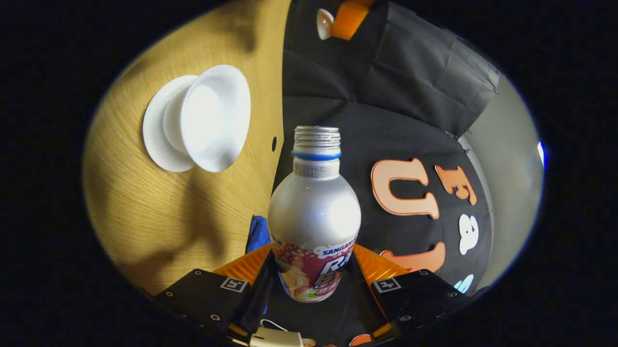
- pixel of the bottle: (314, 212)
